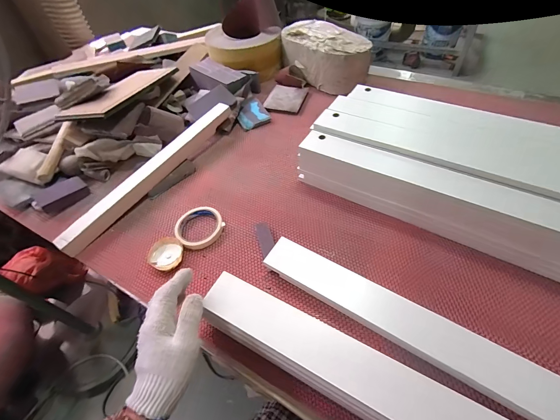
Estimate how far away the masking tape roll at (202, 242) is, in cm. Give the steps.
Edge pixels: (174, 228), (223, 228)
Real span ~ 10.0 cm
Span in pixels = 223 - 174 = 49 px
Focal length ~ 280 px
Distance from the camera = focal length * real span / span in pixels = 280 * 10.0 / 49 = 57.1 cm
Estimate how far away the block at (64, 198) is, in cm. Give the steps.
Edge pixels: (34, 208), (85, 183)
Real span ~ 13.3 cm
Span in pixels = sqrt((85 - 34)**2 + (208 - 183)**2) = 57 px
Distance from the camera = focal length * real span / span in pixels = 280 * 13.3 / 57 = 65.3 cm
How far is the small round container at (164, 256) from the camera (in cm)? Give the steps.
Edge pixels: (147, 255), (183, 255)
Real span ~ 6.8 cm
Span in pixels = 183 - 147 = 36 px
Distance from the camera = focal length * real span / span in pixels = 280 * 6.8 / 36 = 52.9 cm
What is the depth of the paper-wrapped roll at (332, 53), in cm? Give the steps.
Edge pixels: (283, 57), (371, 57)
Real span ~ 26.5 cm
Span in pixels = 371 - 283 = 88 px
Distance from the camera = focal length * real span / span in pixels = 280 * 26.5 / 88 = 84.3 cm
